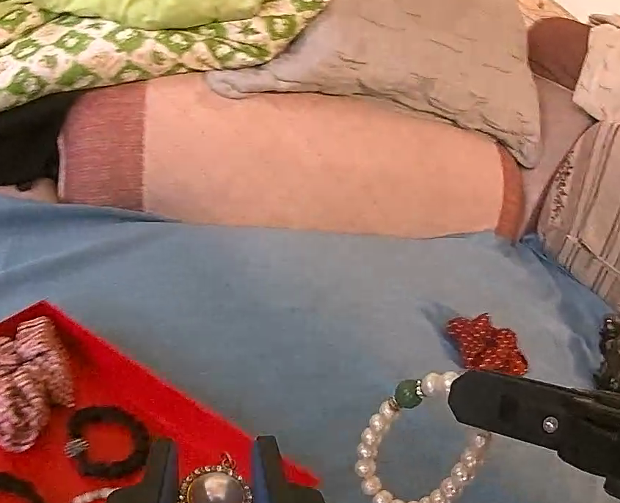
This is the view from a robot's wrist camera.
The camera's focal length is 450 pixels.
What's the range from the camera to the surface at [383, 37]?
Answer:
approx. 0.625 m
What's the range from the camera to the surface at [270, 289]?
Answer:
approx. 0.459 m
What's the range from the camera to the surface at [464, 61]?
Answer:
approx. 0.714 m
What's the range from the camera to the surface at [253, 294]?
Answer:
approx. 0.442 m
What's the range from the camera to the surface at [423, 18]?
Answer:
approx. 0.673 m
What's the range from the camera to the surface at [69, 451]?
Answer:
approx. 0.217 m
